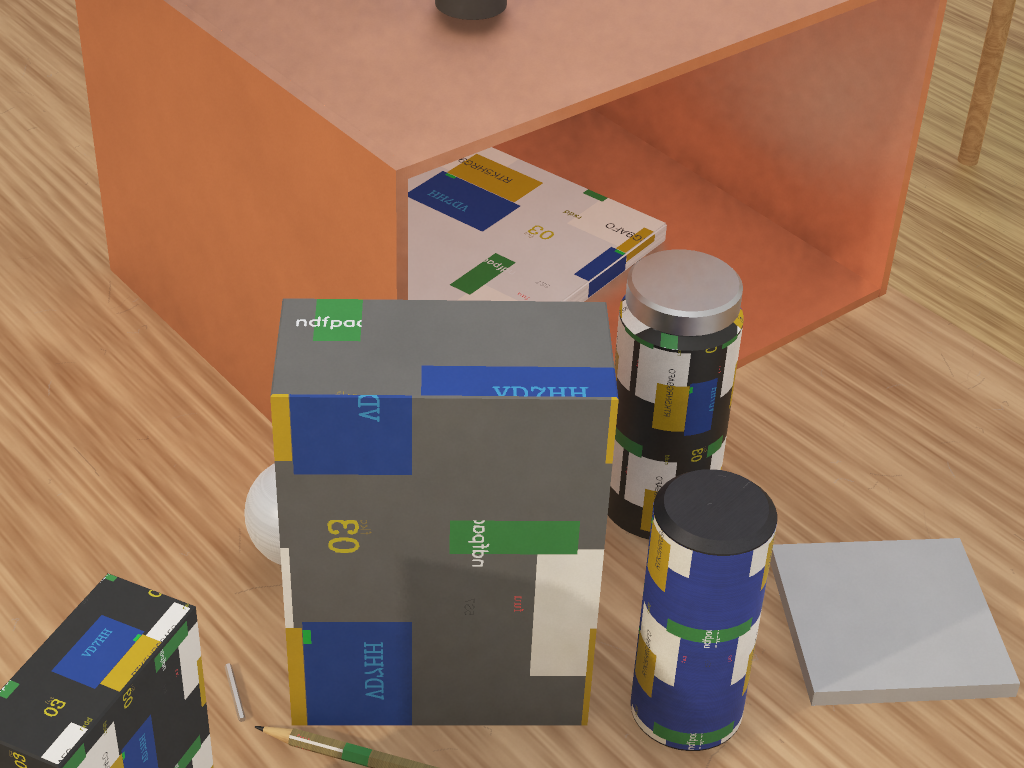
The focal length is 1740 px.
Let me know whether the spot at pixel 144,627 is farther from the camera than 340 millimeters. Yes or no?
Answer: yes
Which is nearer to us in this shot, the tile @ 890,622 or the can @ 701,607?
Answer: the can
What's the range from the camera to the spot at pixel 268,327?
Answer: 935 millimeters
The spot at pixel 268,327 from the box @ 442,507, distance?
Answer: 247 millimeters
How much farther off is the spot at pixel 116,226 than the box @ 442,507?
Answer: 330 millimeters
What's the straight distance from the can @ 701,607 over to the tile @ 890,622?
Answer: 162 millimeters
